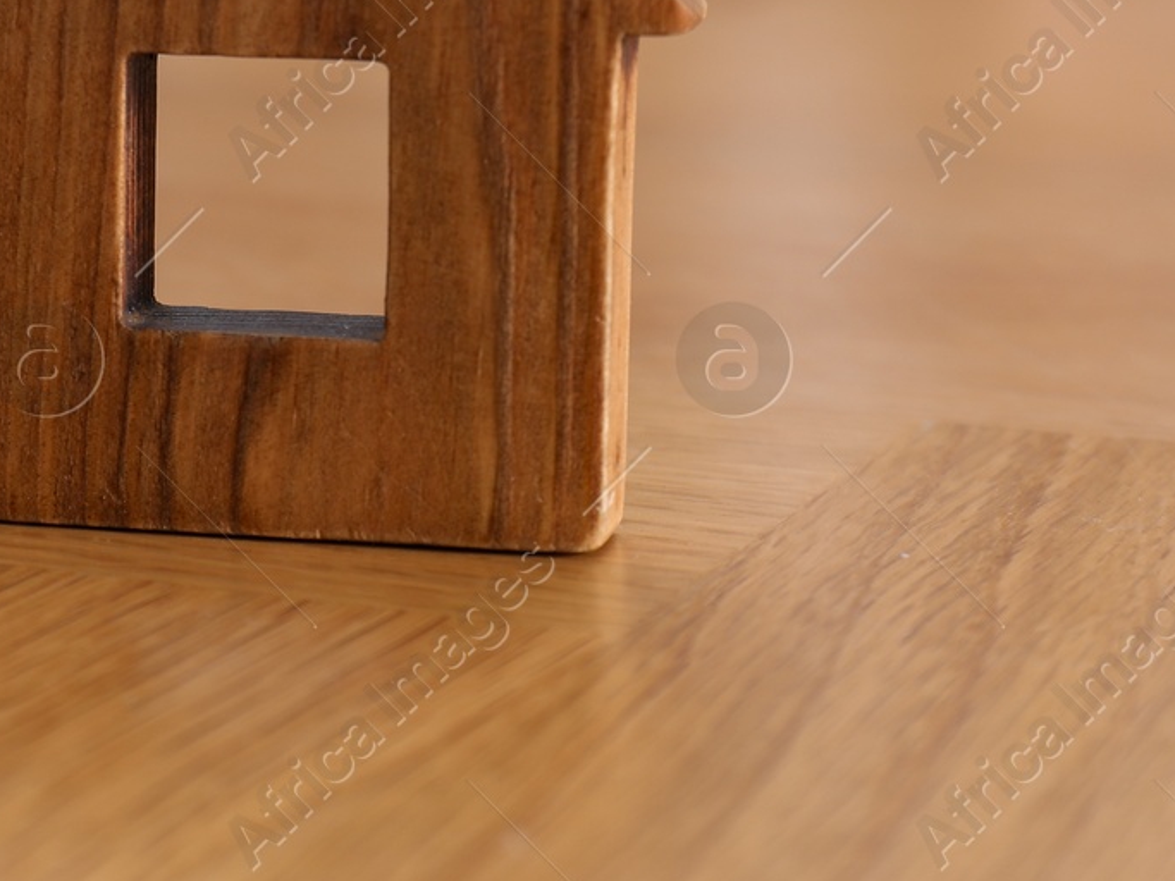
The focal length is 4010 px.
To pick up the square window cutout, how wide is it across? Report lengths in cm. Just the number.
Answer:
2.3
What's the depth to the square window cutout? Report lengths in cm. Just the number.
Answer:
37.7
